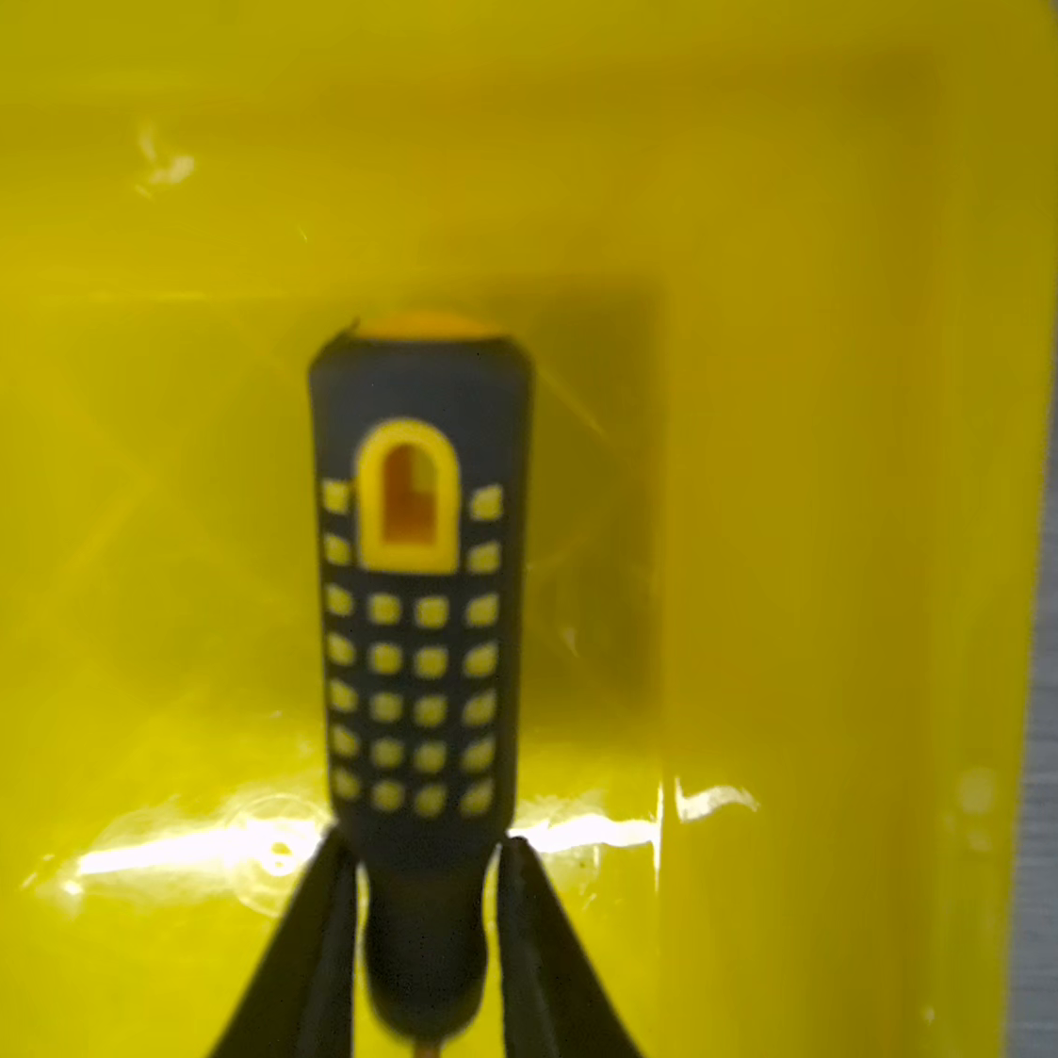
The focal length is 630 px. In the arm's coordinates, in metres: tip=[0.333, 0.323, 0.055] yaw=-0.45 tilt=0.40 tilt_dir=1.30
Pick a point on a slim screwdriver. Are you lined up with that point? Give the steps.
Slim screwdriver: at (417, 639)
Going straight down, the gripper lands at: (450, 856)
Gap right in the picture ~ -0.002 m
Gap up in the picture ~ 0.037 m
Picture right, in the arm's axes = (cos(yaw), sin(yaw)) = (cos(-0.45), sin(-0.45)) = (0.900, -0.435)
Picture up, in the arm's axes = (-sin(yaw), cos(yaw)) = (0.435, 0.900)
Move = gap right * picture right + gap up * picture up = -0.002 * (0.900, -0.435) + 0.037 * (0.435, 0.900) = (0.014, 0.034) m
New position = tip + move = (0.333, 0.323) + (0.014, 0.034) = (0.347, 0.357) m
Distance to move = sqrt(0.014**2 + 0.034**2) = 0.037 m
Lined up (within 0.02 m)? 0.037 >= 0.02, so no
